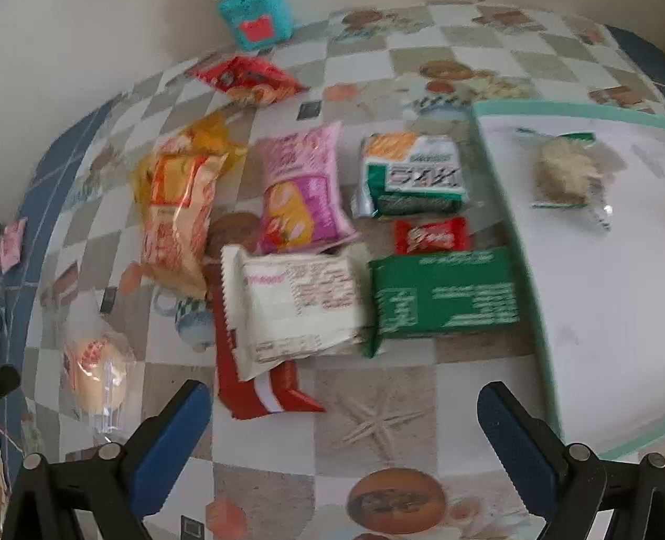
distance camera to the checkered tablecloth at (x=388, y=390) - 6 inches.
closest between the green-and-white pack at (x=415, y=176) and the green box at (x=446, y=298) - The green box.
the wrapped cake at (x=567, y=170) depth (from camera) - 6 inches.
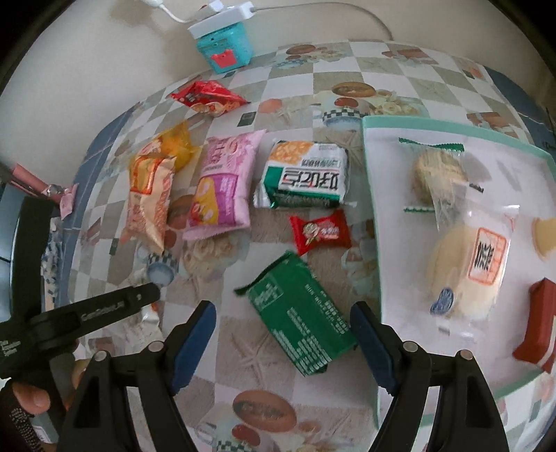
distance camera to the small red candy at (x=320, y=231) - 6 inches.
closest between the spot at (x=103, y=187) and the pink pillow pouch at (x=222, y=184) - The pink pillow pouch at (x=222, y=184).
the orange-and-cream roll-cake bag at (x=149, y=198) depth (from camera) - 7 inches.
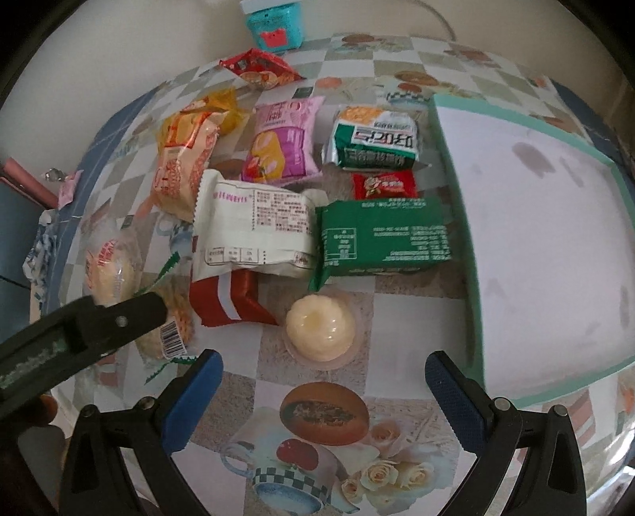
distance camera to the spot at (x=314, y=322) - 4 inches.
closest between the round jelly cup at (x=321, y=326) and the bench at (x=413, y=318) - The round jelly cup.
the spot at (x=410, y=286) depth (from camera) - 5 inches.
